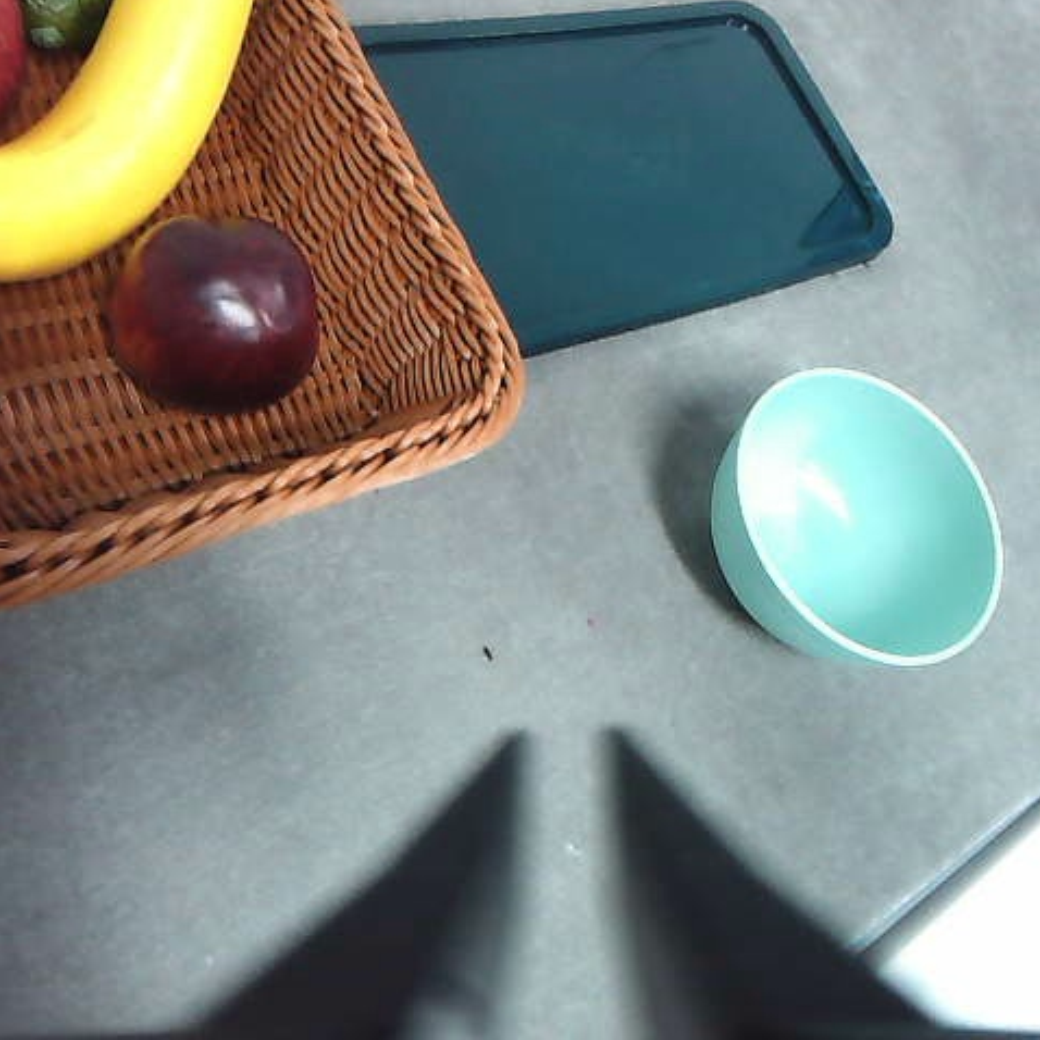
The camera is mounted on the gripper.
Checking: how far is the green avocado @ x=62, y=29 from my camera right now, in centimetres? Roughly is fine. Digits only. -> 33
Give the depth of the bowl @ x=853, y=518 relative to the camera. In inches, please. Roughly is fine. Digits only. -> 17
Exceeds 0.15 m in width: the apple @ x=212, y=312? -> No.
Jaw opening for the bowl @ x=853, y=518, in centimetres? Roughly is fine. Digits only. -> 12
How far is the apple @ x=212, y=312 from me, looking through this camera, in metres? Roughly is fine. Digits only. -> 0.28
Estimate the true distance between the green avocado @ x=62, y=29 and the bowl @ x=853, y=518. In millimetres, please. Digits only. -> 357
